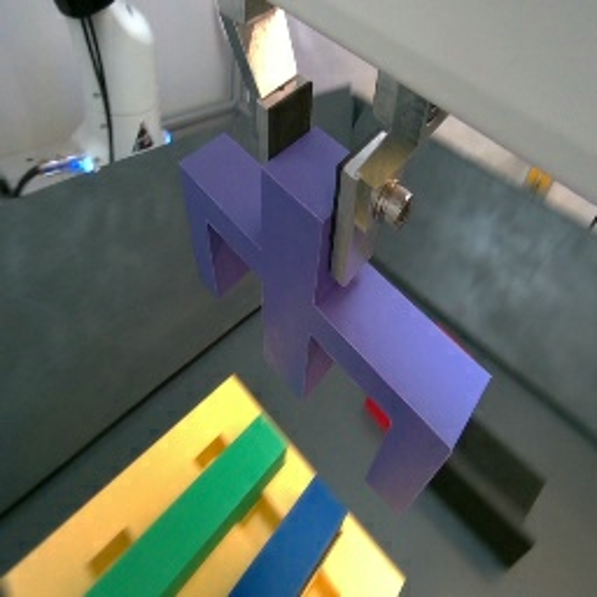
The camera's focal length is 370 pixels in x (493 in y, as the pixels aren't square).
**Say the depth of pixel (271, 218). Tell me briefly.**
Roughly 141 millimetres.

**Distance of pixel (586, 322) from the lens? Tell me briefly.**
Roughly 533 millimetres.

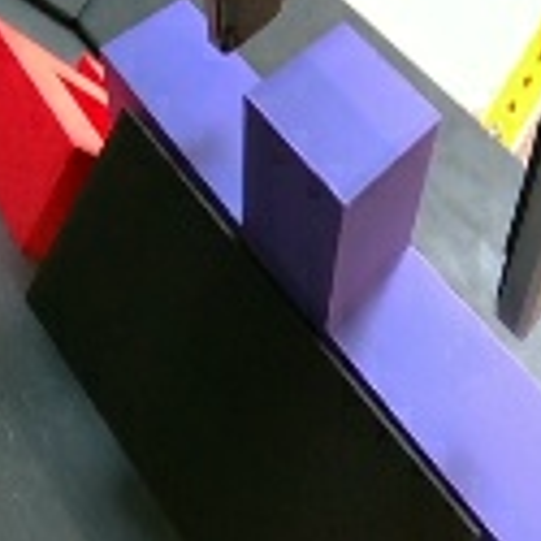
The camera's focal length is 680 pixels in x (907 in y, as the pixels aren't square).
**Say the depth of pixel (132, 318). Tell me briefly.**
Roughly 175 millimetres.

**Distance of pixel (348, 396) from the lens? Tell me briefly.**
Roughly 147 millimetres.

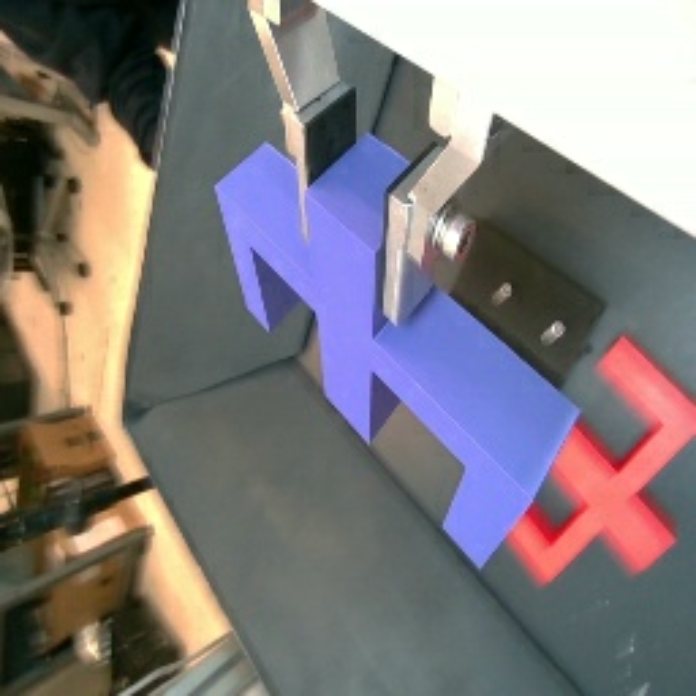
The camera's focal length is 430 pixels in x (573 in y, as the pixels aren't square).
**Say the depth of pixel (131, 172). Tell me briefly.**
Roughly 2487 millimetres.

**Distance of pixel (131, 618) from the lens? Tell me briefly.**
Roughly 2988 millimetres.

